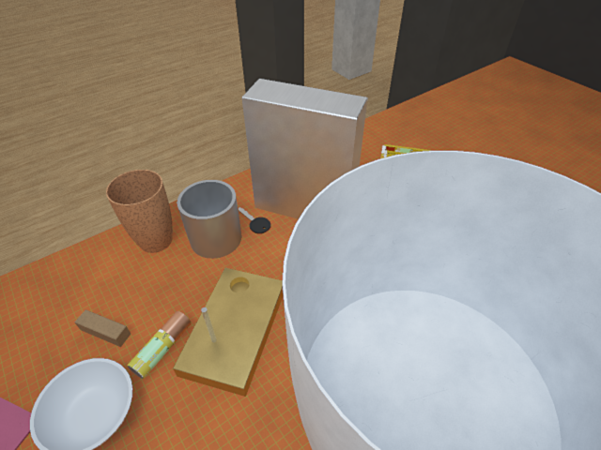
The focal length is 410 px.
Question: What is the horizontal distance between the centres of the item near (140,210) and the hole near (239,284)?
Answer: 145 millimetres

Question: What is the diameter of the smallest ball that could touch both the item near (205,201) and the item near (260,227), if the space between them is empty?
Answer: 13 millimetres

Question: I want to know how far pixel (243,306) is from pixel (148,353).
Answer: 103 millimetres

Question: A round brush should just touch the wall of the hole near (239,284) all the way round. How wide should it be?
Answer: 22 millimetres

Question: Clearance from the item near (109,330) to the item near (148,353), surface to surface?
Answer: 28 millimetres

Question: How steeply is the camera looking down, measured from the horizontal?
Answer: 46 degrees

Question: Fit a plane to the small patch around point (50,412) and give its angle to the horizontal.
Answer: 56 degrees

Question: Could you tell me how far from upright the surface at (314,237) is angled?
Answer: 1 degree

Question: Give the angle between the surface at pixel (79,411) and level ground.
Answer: 0 degrees

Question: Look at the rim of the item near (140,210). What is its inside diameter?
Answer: 59 millimetres

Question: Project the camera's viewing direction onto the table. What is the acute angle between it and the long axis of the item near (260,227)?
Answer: 52 degrees

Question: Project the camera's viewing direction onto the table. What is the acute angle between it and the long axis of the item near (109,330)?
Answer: 68 degrees

